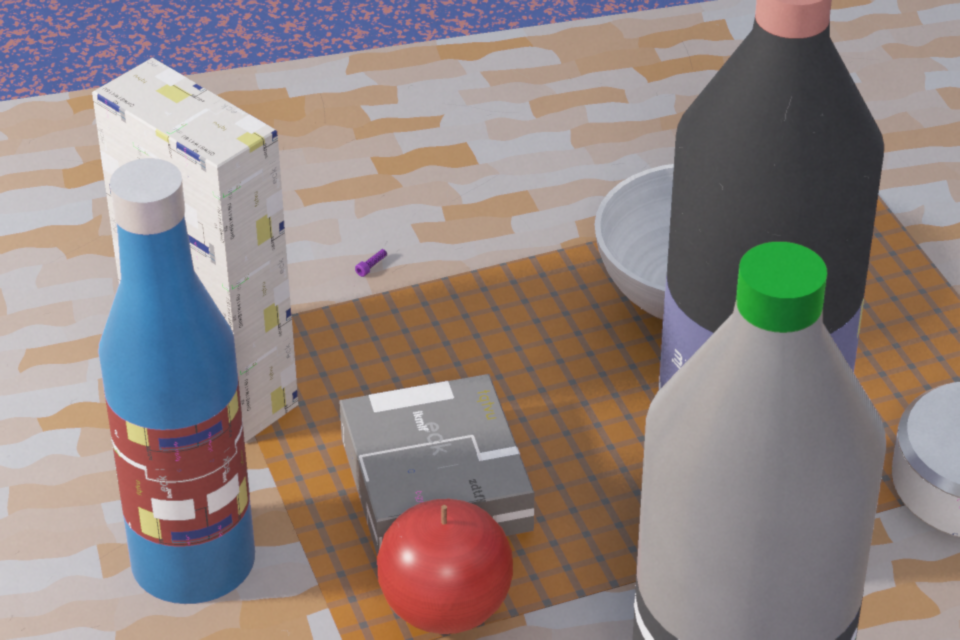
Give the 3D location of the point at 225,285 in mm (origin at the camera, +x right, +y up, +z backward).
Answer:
(-121, 16, -1113)

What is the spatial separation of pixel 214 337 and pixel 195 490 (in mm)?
80

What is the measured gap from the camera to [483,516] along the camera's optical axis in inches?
42.16

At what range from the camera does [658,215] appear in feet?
4.215

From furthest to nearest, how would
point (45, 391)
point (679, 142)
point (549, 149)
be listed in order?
1. point (549, 149)
2. point (45, 391)
3. point (679, 142)

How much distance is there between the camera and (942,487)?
111.3cm

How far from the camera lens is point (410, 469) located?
3.701 ft

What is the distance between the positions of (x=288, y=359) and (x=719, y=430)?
399 millimetres

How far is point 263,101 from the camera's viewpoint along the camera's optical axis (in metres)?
1.402

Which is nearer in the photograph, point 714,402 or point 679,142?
point 714,402

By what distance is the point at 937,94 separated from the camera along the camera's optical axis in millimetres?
1405

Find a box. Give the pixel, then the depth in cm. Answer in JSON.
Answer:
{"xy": [435, 453], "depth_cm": 113.6}

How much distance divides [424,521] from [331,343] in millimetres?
200

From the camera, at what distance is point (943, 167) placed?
1.352m

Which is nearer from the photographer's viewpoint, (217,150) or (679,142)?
(679,142)

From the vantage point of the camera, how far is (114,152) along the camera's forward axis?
112.3 cm

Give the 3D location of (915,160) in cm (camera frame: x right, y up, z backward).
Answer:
(25.3, 9.3, -135.7)

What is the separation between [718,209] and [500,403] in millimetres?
232
